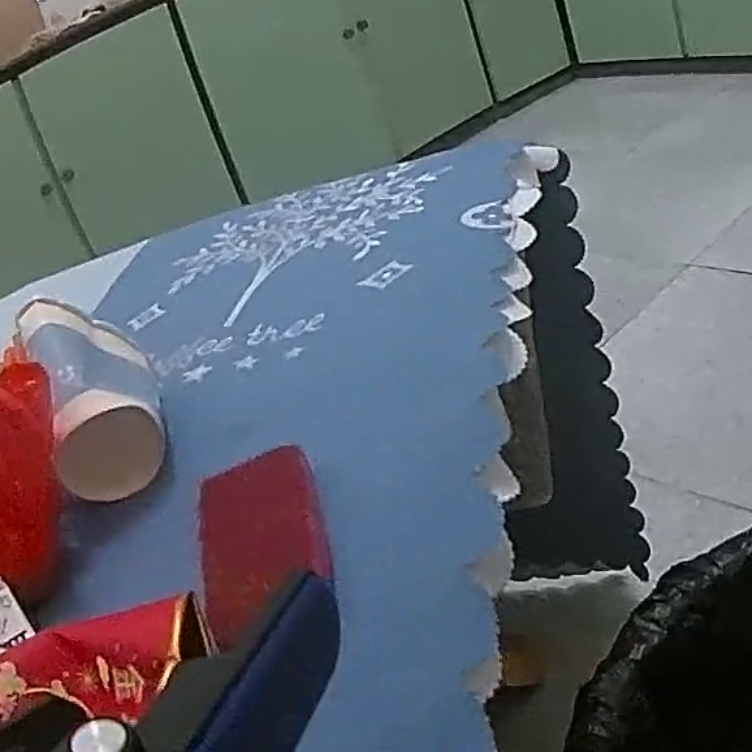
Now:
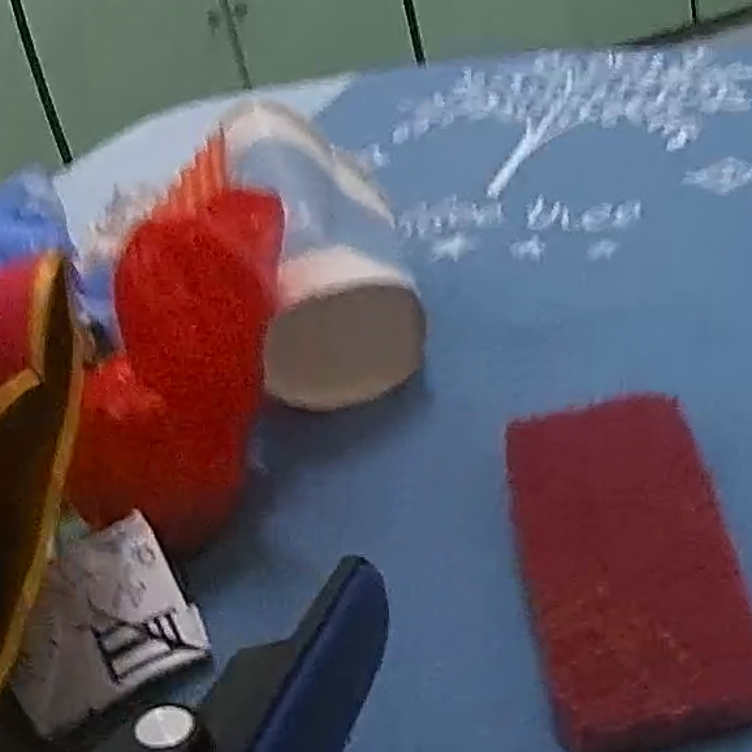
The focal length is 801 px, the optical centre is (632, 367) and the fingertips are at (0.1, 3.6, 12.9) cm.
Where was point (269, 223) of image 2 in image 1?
[39, 383]
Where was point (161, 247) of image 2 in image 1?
out of view
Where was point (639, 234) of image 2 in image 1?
[320, 336]
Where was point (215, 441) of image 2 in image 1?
[31, 533]
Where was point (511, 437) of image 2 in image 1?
[201, 493]
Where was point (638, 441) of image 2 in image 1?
[268, 479]
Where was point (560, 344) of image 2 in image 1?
[259, 430]
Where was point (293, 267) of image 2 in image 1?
[66, 409]
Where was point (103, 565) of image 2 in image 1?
out of view
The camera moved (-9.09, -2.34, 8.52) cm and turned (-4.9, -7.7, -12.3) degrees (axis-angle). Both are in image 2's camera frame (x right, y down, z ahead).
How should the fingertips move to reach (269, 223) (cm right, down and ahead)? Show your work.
Same point in image 1: (39, 383)
Lens distortion: too large to triangulate
Depth by eye ~ 16.4 cm
Right of the camera ~ -8.1 cm
Down from the camera ~ -3.2 cm
From the fingertips = (right, down, depth) - fingertips = (-8.1, -3.2, 16.4) - (0.1, 3.6, 12.9) = (-8.2, -6.8, 3.5) cm
Between the fingers? no
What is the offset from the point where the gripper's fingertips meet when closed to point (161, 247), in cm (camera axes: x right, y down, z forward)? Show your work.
Same point in image 1: out of view, so can't triangulate
Depth by eye ~ 14.5 cm
Right of the camera ~ -9.8 cm
Down from the camera ~ -2.5 cm
From the fingertips = (right, down, depth) - fingertips = (-9.8, -2.5, 14.5) - (0.1, 3.6, 12.9) = (-9.9, -6.1, 1.6) cm
Between the fingers? no
